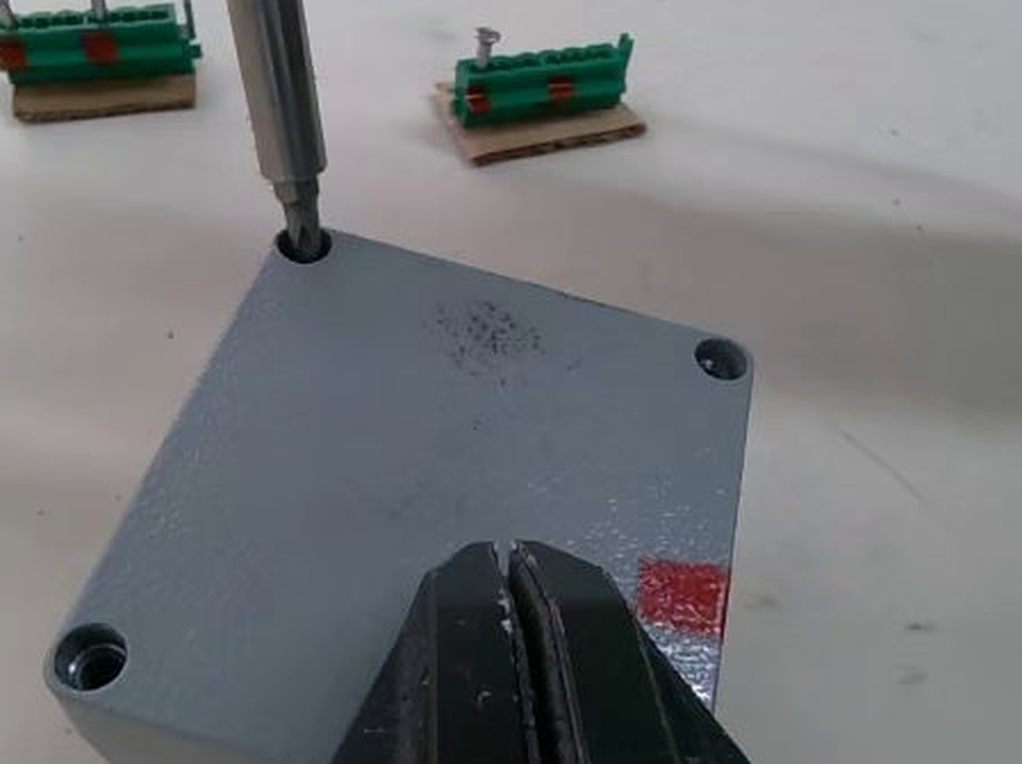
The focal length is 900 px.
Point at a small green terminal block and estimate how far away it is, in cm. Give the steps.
Pixel: (572, 80)
Edge pixels: (538, 52), (548, 115)
Apparent span = √((548 − 538)² + (115 − 52)²) = 64 px
Physical span ≈ 1.5 cm
Distance = focal length × physical span / apparent span = 900 × 1.5 / 64 = 21.1 cm
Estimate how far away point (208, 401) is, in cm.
11.4
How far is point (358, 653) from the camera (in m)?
0.098
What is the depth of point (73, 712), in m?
0.096
